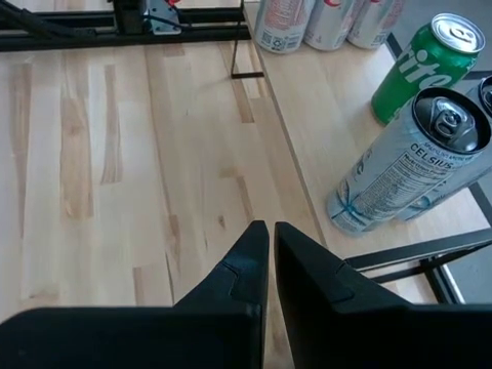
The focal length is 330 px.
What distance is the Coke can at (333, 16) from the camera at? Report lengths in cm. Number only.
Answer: 40.8
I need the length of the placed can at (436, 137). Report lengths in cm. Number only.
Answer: 15.5
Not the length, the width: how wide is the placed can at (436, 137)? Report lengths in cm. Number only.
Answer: 5.2
